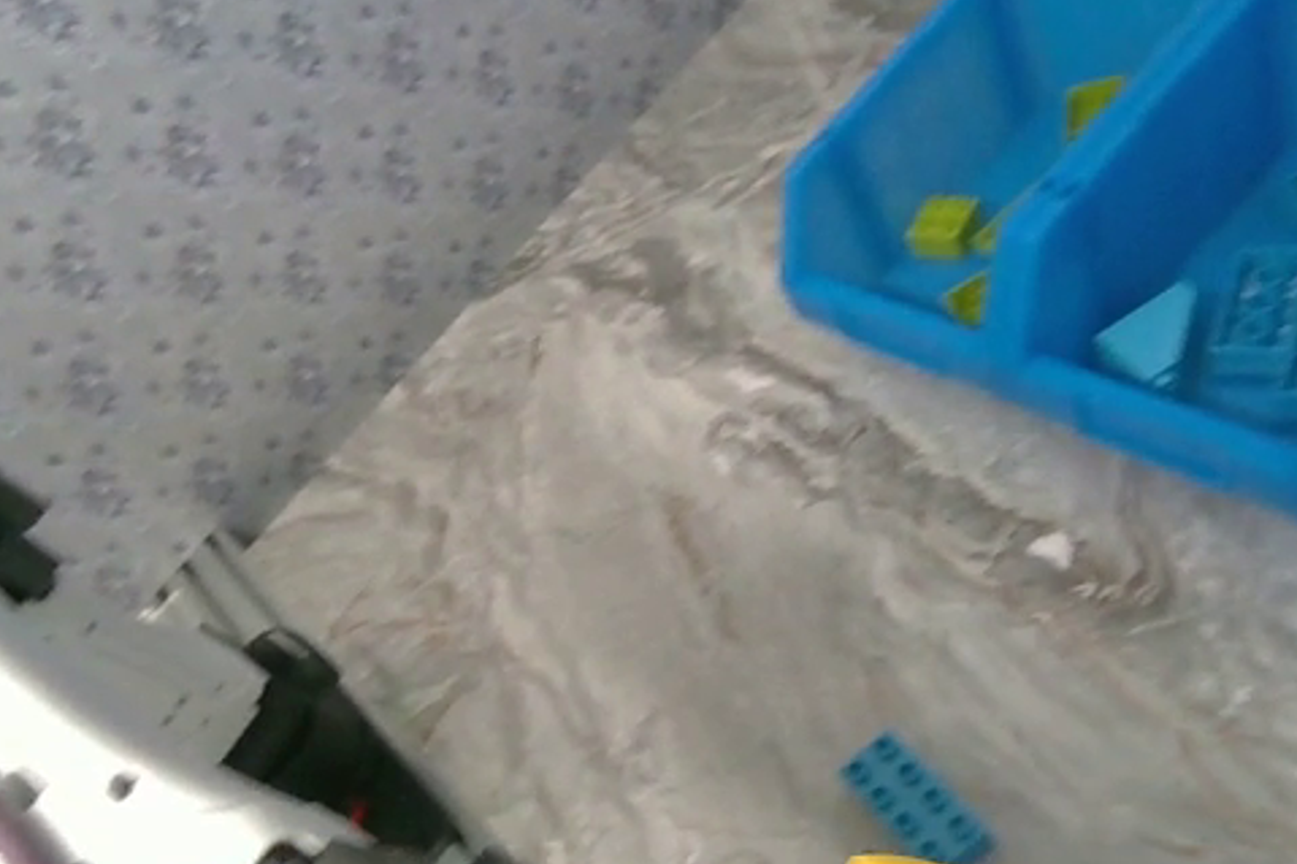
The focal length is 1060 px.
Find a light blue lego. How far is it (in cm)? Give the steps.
Pixel: (900, 786)
Edge pixels: (862, 752), (973, 863)
Span in pixels = √((973 - 862)² + (863 - 752)²) = 157 px
Physical span ≈ 6.5 cm
Depth = focal length · physical span / span in pixels = 1060 · 6.5 / 157 = 43.9 cm
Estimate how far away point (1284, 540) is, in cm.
45.8
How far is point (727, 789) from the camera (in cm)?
52.8
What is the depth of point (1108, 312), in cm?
53.5
